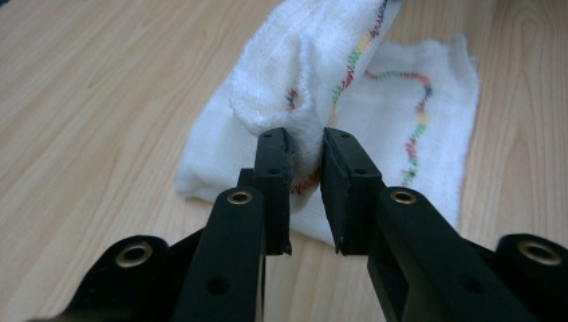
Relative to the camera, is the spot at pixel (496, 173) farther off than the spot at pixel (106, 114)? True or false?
False.
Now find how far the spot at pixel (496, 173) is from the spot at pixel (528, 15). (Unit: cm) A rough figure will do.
Approximately 14 centimeters.
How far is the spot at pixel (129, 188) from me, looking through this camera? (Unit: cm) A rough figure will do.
Approximately 18 centimeters.
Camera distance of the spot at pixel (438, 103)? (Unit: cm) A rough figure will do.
Approximately 18 centimeters.
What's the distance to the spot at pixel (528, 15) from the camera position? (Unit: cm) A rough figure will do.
Approximately 21 centimeters.
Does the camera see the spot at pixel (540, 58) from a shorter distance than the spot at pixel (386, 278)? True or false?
False.
